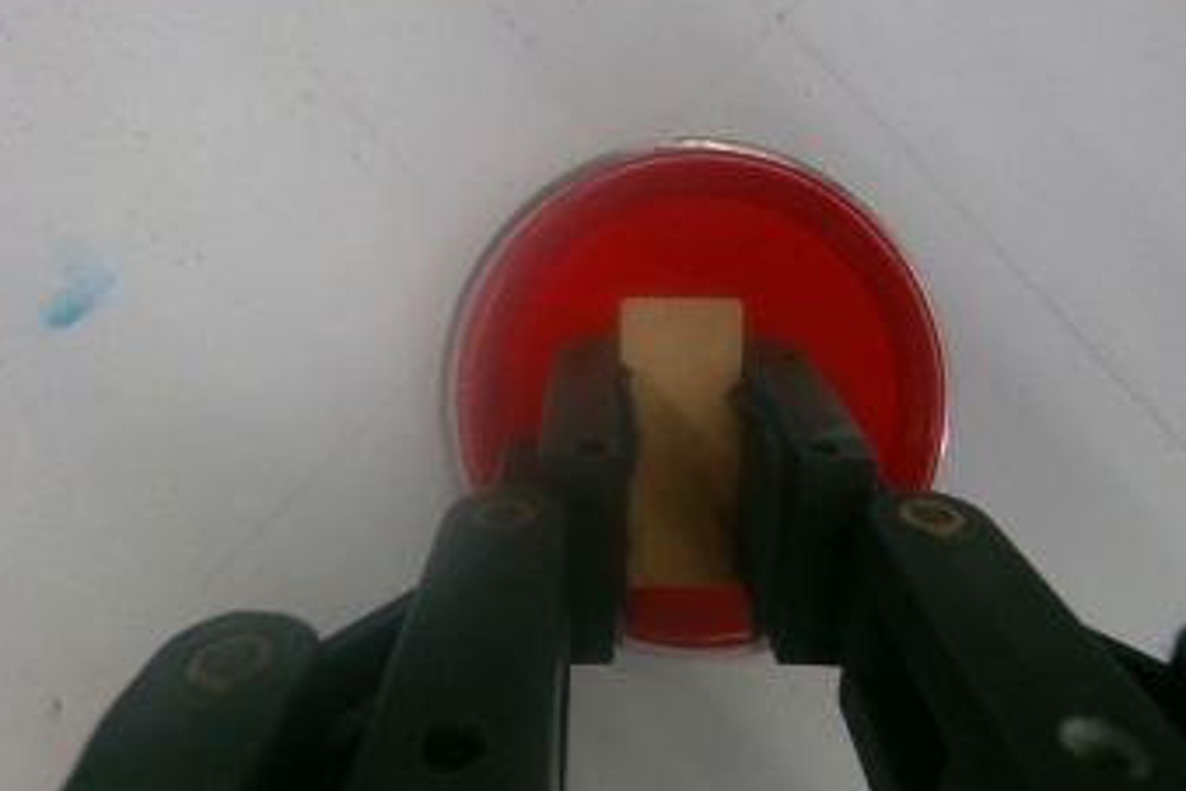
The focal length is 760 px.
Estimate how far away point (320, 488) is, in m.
0.12
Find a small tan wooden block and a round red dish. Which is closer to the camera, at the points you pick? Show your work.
Small tan wooden block: at (680, 334), depth ≈ 9.4 cm
Round red dish: at (680, 218), depth ≈ 11.9 cm
Depths: 9.4 < 11.9
Answer: small tan wooden block
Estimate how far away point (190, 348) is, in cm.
12.2
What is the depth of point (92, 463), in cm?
12.0
